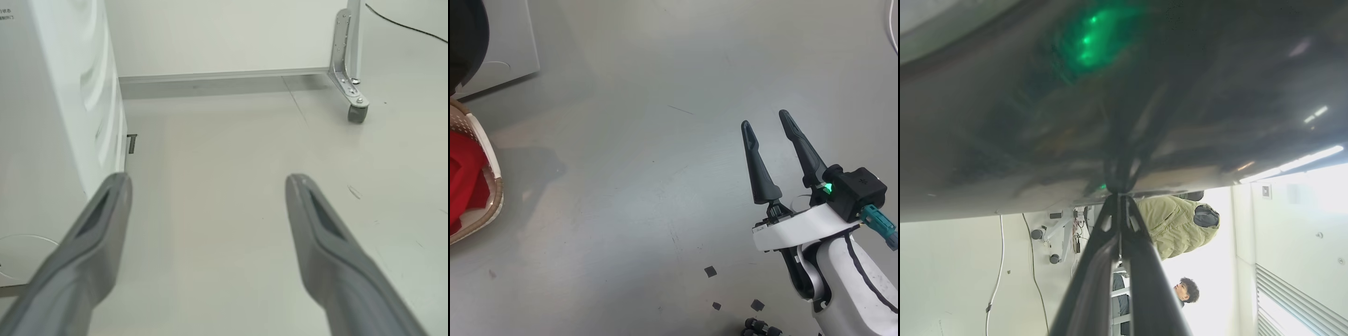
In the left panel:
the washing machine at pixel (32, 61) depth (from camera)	37.5 cm
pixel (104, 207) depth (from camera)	9.5 cm
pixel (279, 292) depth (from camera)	58.6 cm
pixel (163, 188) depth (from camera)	79.7 cm
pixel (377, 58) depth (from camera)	133.3 cm
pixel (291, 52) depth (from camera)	102.6 cm
